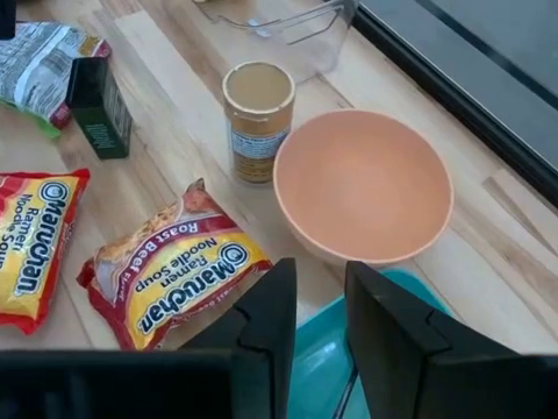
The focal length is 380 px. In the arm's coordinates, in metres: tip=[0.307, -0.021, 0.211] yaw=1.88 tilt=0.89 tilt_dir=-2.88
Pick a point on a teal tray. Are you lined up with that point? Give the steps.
Teal tray: pixel (322, 362)
Going straight down, the gripper lands at: (284, 374)
Error right in the picture ≈ 0.030 m
Error up in the picture ≈ 0.008 m
Picture right, in the arm's axes = (cos(yaw), sin(yaw)) = (cos(1.88), sin(1.88)) = (-0.304, 0.953)
Picture up, in the arm's axes = (-sin(yaw), cos(yaw)) = (-0.953, -0.304)
Move = error right × picture right + error up × picture up = 0.030 × (-0.304, 0.953) + 0.008 × (-0.953, -0.304) = (-0.017, 0.026) m
Goal = tip + move = (0.307, -0.021) + (-0.017, 0.026) = (0.290, 0.005) m
Length of the move = √((-0.017)² + 0.026²) = 0.031 m
Lined up (within 0.02 m)? 0.031 ≥ 0.02, so no
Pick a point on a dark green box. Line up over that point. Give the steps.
Dark green box: pixel (94, 100)
Going straight down, the gripper lands at: (284, 374)
Error right in the picture ≈ -0.167 m
Error up in the picture ≈ 0.203 m
Picture right, in the arm's axes = (cos(yaw), sin(yaw)) = (cos(1.88), sin(1.88)) = (-0.304, 0.953)
Picture up, in the arm's axes = (-sin(yaw), cos(yaw)) = (-0.953, -0.304)
Move = error right × picture right + error up × picture up = -0.167 × (-0.304, 0.953) + 0.203 × (-0.953, -0.304) = (-0.143, -0.221) m
Goal = tip + move = (0.307, -0.021) + (-0.143, -0.221) = (0.164, -0.242) m
Length of the move = √((-0.143)² + (-0.221)²) = 0.263 m
Lined up already (within 0.02 m)? 0.263 ≥ 0.02, so no
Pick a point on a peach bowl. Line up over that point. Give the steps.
Peach bowl: pixel (363, 185)
Going straight down, the gripper lands at: (284, 374)
Error right in the picture ≈ 0.076 m
Error up in the picture ≈ 0.171 m
Picture right, in the arm's axes = (cos(yaw), sin(yaw)) = (cos(1.88), sin(1.88)) = (-0.304, 0.953)
Picture up, in the arm's axes = (-sin(yaw), cos(yaw)) = (-0.953, -0.304)
Move = error right × picture right + error up × picture up = 0.076 × (-0.304, 0.953) + 0.171 × (-0.953, -0.304) = (-0.186, 0.020) m
Goal = tip + move = (0.307, -0.021) + (-0.186, 0.020) = (0.121, -0.001) m
Length of the move = √((-0.186)² + 0.020²) = 0.187 m
Lined up already (within 0.02 m)? 0.187 ≥ 0.02, so no
